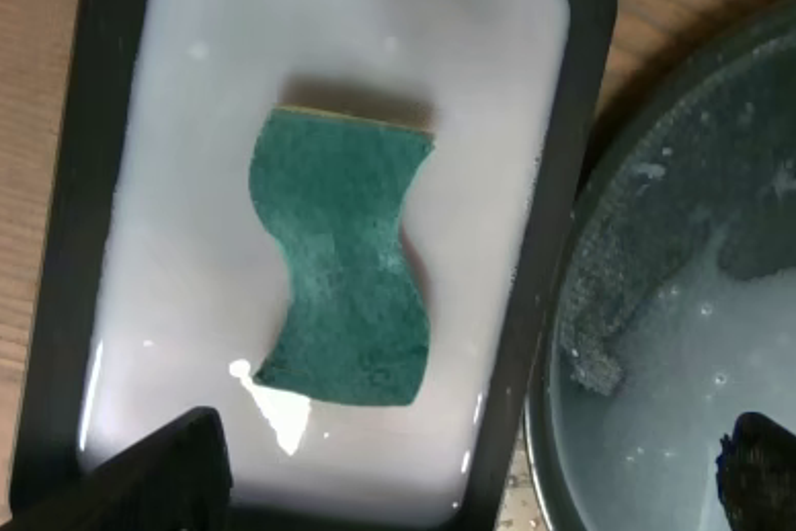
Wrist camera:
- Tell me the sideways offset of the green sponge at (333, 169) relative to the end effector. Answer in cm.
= 5.5 left
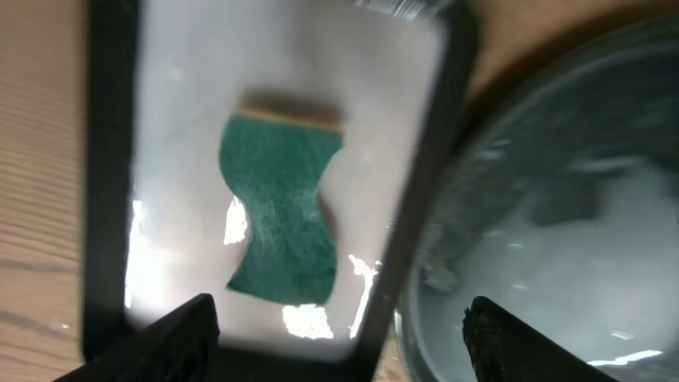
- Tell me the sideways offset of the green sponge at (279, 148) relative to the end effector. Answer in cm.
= 3.5 left
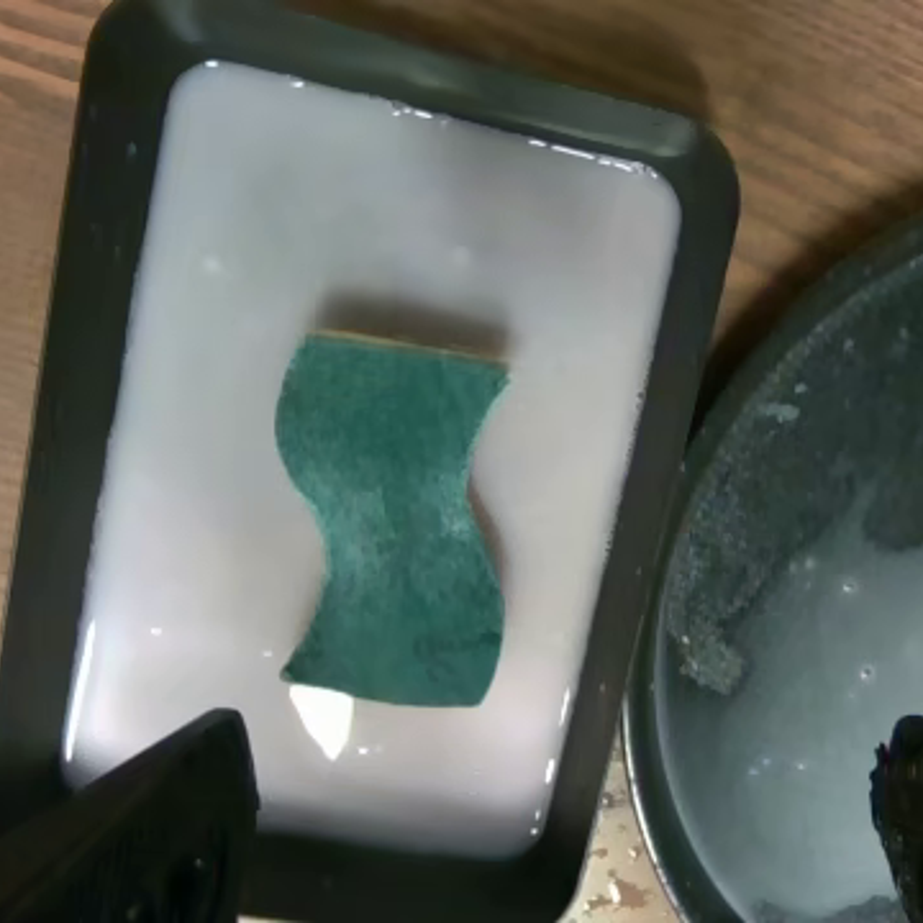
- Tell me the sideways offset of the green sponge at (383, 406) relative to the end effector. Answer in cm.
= 5.6 left
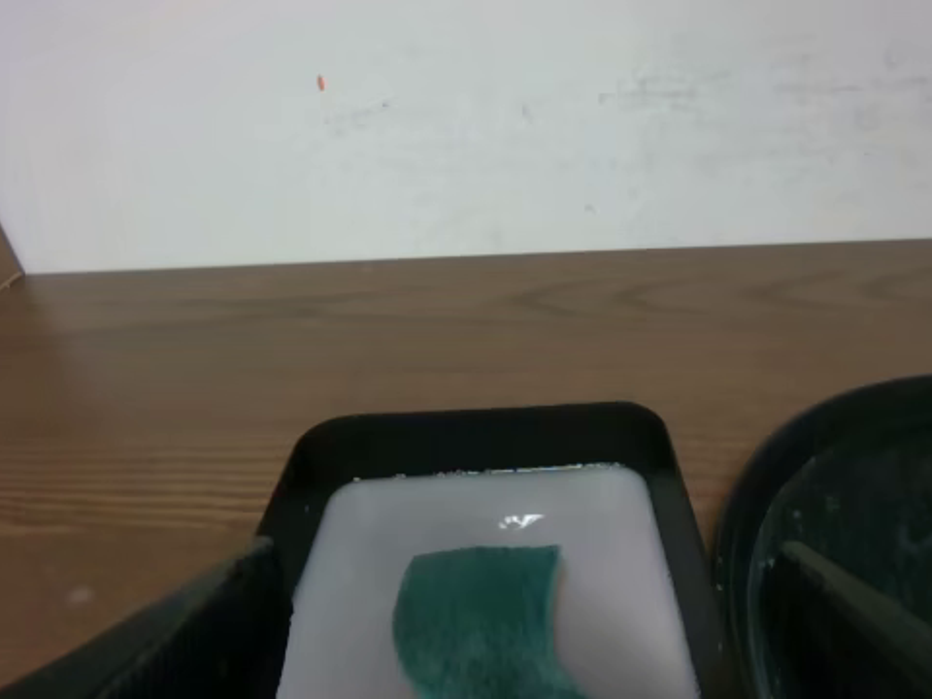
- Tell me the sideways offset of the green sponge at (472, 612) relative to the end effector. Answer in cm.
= 2.1 left
